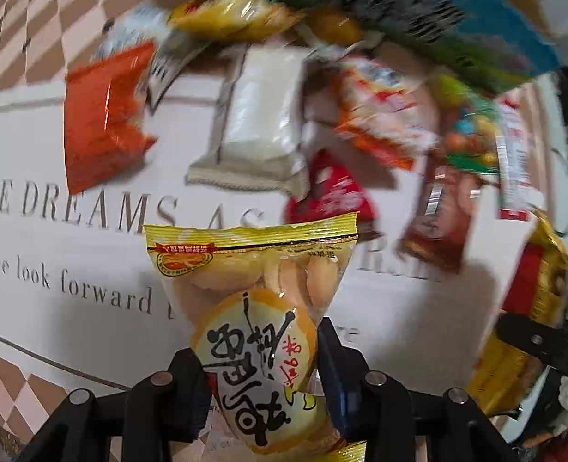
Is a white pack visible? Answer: yes
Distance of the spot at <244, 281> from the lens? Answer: 0.097 m
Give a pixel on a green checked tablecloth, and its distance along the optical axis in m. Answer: I don't see a green checked tablecloth.
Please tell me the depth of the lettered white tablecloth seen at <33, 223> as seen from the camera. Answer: 0.158 m
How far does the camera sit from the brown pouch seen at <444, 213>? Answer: 0.209 m
